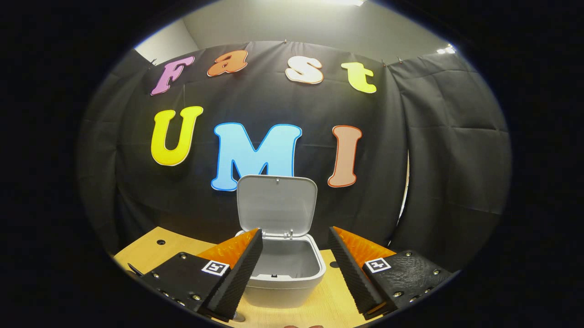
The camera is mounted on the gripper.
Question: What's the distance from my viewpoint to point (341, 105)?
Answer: 58.2 centimetres from the camera.

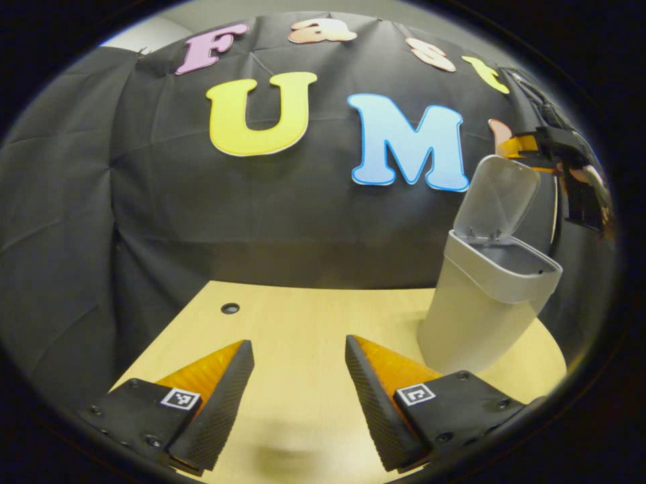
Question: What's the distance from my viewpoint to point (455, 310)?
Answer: 33.6 centimetres from the camera.

